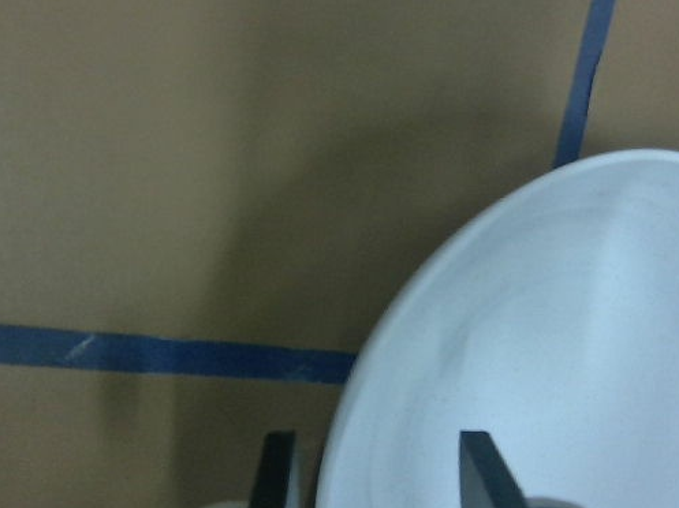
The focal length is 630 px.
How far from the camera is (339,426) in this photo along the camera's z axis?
17.5 centimetres

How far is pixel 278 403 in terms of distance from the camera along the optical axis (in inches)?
7.34

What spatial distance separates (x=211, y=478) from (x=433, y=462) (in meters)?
0.069

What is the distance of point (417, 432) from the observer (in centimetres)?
19.7

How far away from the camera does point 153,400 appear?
0.172 metres

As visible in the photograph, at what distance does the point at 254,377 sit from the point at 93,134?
79mm

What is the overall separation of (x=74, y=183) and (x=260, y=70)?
5.6cm

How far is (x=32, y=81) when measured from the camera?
14.8 centimetres

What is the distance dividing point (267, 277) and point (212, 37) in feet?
0.216

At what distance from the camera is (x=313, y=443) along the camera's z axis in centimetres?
19.4

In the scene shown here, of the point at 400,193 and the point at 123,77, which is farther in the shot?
the point at 400,193

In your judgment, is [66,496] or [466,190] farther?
[466,190]

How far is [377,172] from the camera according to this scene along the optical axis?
0.186 metres

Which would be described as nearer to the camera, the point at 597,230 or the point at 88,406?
the point at 88,406

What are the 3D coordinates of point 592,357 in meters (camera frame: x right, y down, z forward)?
(0.087, 0.035, 0.220)

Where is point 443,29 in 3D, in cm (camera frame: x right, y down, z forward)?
(3.1, -6.6, 18.6)

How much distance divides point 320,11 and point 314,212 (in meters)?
0.055

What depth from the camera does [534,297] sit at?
20.7cm

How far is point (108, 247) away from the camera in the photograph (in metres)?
0.161

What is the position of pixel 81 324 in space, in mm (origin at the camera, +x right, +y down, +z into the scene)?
(-66, 18, 162)

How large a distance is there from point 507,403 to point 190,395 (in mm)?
103
